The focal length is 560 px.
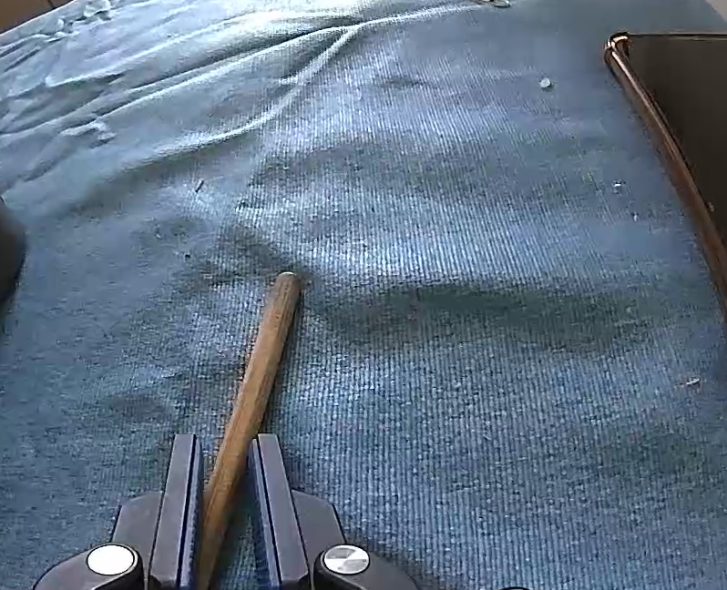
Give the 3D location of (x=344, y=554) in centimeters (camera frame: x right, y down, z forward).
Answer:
(-0.1, 4.0, 8.1)

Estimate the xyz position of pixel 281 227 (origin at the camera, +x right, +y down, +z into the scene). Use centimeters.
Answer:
(-2.5, -2.1, 17.3)

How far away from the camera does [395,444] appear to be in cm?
12.5

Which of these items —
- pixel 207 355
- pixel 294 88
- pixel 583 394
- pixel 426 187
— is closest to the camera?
pixel 583 394

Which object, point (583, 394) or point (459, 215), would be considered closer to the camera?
point (583, 394)

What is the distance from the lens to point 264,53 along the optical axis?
0.245 meters

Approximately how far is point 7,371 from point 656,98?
243 mm

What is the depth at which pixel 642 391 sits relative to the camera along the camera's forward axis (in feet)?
0.398

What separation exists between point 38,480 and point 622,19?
292mm

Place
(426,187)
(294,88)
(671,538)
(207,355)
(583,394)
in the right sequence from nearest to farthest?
1. (671,538)
2. (583,394)
3. (207,355)
4. (426,187)
5. (294,88)

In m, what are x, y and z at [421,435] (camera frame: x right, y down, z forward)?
(0.014, 0.032, 0.125)

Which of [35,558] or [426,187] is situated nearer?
[35,558]

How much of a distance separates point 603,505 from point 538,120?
0.422ft

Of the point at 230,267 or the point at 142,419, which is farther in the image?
the point at 230,267

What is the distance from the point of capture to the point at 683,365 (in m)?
0.123

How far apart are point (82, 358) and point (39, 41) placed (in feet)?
1.125

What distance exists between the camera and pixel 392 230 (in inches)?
6.44

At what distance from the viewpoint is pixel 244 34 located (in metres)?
0.264

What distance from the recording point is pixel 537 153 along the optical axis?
174mm

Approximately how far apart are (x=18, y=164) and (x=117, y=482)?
194 millimetres

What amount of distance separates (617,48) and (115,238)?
20.8cm

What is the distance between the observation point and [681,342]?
12.6 centimetres

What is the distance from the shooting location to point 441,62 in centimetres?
21.5
